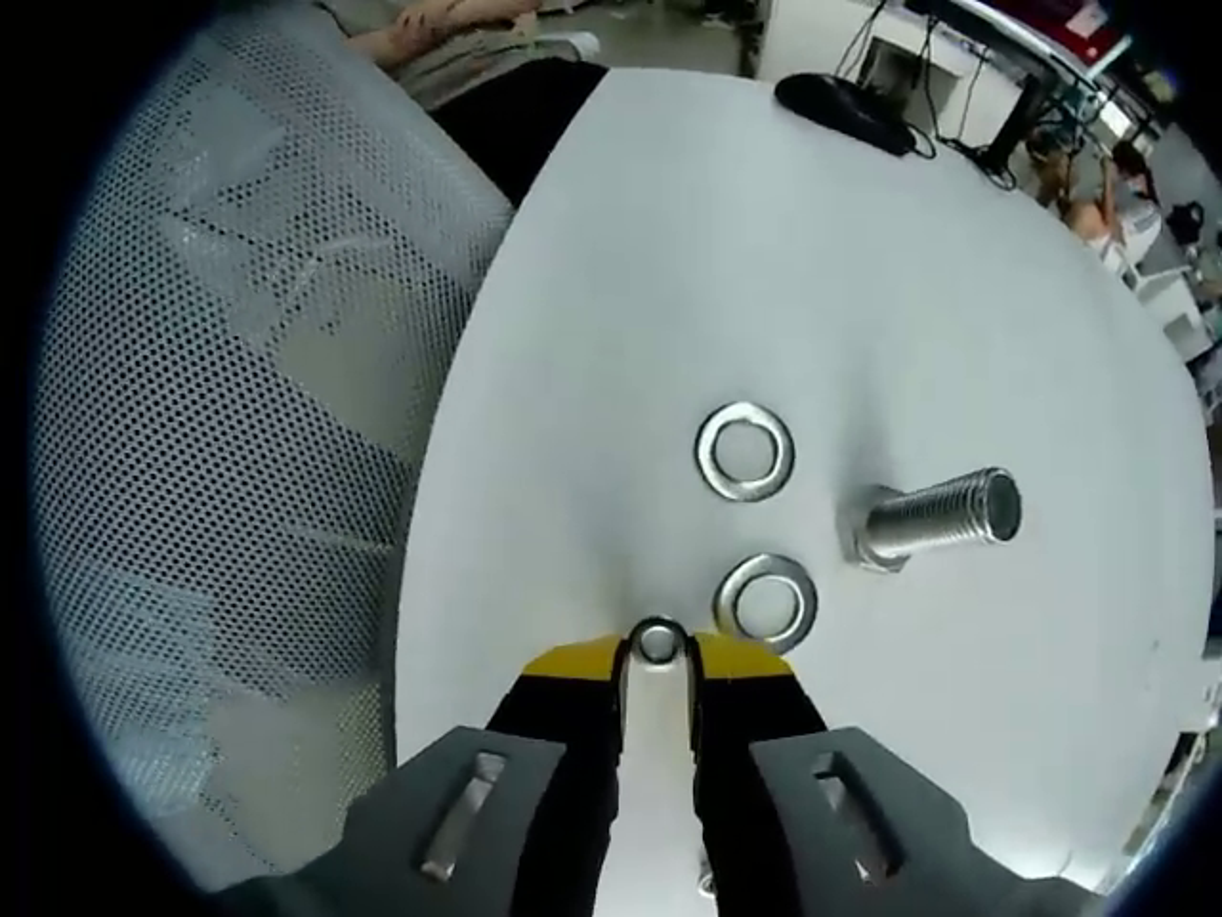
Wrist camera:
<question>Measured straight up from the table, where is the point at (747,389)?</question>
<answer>0mm.</answer>
